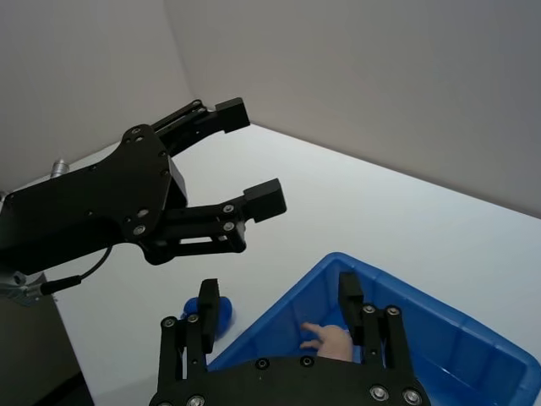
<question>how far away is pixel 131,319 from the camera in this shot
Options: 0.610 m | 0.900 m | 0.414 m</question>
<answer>0.414 m</answer>
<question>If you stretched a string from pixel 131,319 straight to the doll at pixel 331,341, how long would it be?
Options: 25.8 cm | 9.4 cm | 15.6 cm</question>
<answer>25.8 cm</answer>
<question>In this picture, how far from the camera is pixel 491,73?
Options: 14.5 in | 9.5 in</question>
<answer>14.5 in</answer>
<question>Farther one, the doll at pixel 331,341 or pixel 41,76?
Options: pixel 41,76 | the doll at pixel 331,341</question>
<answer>pixel 41,76</answer>
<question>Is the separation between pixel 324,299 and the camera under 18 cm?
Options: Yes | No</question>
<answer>No</answer>
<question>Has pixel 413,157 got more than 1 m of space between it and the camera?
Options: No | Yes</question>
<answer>No</answer>
